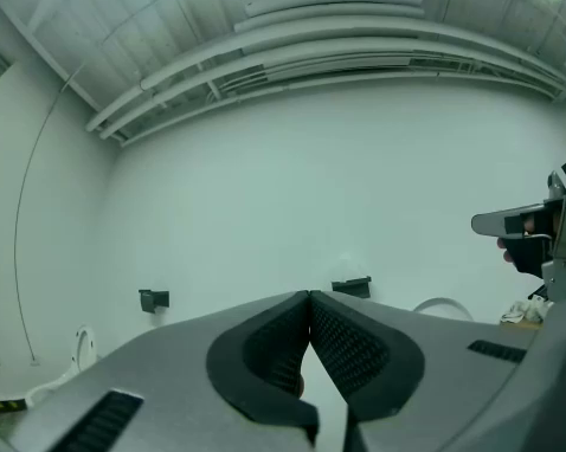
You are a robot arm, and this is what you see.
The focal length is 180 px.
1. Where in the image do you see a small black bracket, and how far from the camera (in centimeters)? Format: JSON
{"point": [352, 288], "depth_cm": 87.5}
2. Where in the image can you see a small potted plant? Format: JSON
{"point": null}
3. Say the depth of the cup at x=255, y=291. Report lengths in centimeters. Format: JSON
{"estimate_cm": null}
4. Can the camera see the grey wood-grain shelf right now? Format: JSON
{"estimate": false}
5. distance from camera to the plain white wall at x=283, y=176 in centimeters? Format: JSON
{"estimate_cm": 117.2}
